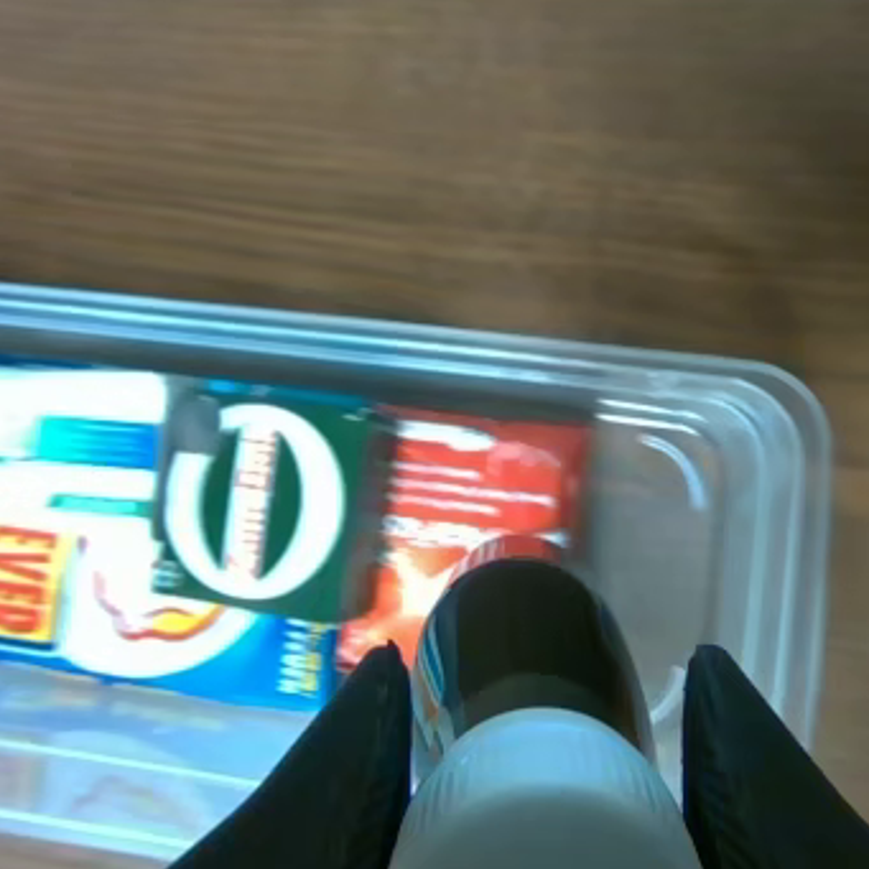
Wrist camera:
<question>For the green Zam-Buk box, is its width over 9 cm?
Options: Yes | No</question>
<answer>No</answer>
